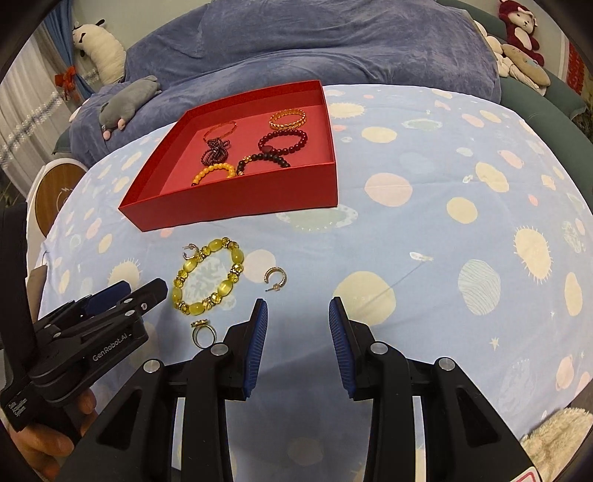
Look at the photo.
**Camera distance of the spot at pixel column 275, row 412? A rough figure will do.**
127mm

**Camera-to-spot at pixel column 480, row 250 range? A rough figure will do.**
157mm

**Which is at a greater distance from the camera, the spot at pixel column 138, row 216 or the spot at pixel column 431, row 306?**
the spot at pixel column 138, row 216

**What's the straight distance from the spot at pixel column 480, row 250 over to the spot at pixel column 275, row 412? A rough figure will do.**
210mm

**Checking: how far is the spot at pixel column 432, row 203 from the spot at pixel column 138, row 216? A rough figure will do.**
315mm

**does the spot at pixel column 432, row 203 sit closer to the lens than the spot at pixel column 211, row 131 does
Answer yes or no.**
yes

